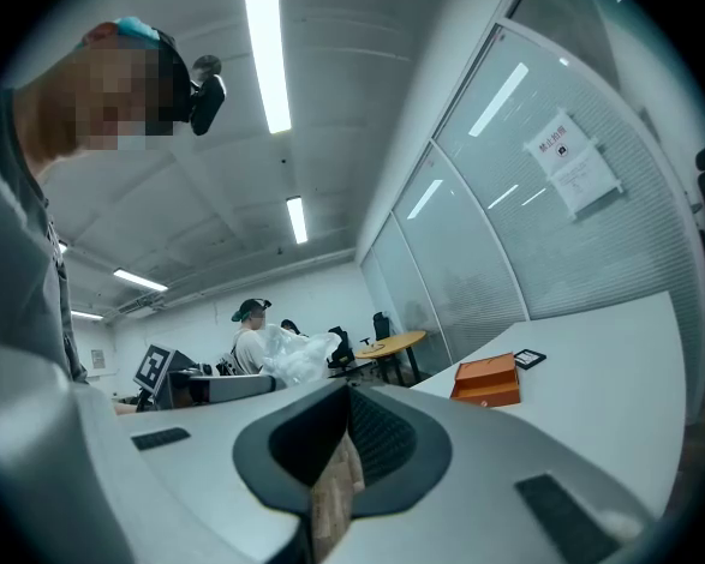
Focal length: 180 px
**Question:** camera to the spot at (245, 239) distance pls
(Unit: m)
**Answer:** 3.81 meters

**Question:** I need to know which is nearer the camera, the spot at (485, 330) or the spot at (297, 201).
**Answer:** the spot at (485, 330)

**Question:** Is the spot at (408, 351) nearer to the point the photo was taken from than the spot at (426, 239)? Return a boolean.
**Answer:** false

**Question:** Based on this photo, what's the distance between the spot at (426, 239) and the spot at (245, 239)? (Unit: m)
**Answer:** 3.87 meters

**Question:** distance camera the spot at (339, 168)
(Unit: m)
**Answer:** 2.87 meters

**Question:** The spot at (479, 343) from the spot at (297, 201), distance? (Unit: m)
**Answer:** 2.66 meters

